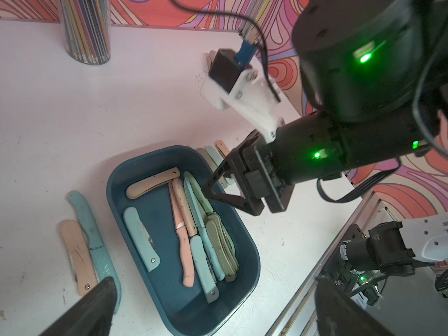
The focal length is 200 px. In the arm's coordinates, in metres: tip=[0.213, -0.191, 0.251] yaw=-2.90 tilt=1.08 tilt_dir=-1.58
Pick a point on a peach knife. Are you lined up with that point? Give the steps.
Peach knife: at (77, 247)
Going straight down, the gripper lands at: (150, 299)
Gap right in the image ≈ -0.095 m
Gap up in the image ≈ 0.056 m
Image right, in the arm's axes = (cos(yaw), sin(yaw)) = (cos(-2.90), sin(-2.90)) = (-0.971, -0.239)
Image up, in the arm's axes = (-sin(yaw), cos(yaw)) = (0.239, -0.971)
Move = gap right × image right + gap up × image up = -0.095 × (-0.971, -0.239) + 0.056 × (0.239, -0.971) = (0.106, -0.032) m
Target = tip + move = (0.213, -0.191) + (0.106, -0.032) = (0.319, -0.223) m
Distance to move = √(0.106² + (-0.032)²) = 0.111 m
Lined up (within 0.02 m)? 0.111 ≥ 0.02, so no
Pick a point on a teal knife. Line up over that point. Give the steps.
Teal knife: at (89, 222)
Going straight down, the gripper lands at: (150, 299)
Gap right in the image ≈ -0.089 m
Gap up in the image ≈ 0.088 m
Image right, in the arm's axes = (cos(yaw), sin(yaw)) = (cos(-2.90), sin(-2.90)) = (-0.971, -0.239)
Image up, in the arm's axes = (-sin(yaw), cos(yaw)) = (0.239, -0.971)
Move = gap right × image right + gap up × image up = -0.089 × (-0.971, -0.239) + 0.088 × (0.239, -0.971) = (0.107, -0.064) m
Target = tip + move = (0.213, -0.191) + (0.107, -0.064) = (0.320, -0.255) m
Distance to move = √(0.107² + (-0.064)²) = 0.125 m
Lined up before moving (within 0.02 m)? 0.125 ≥ 0.02, so no
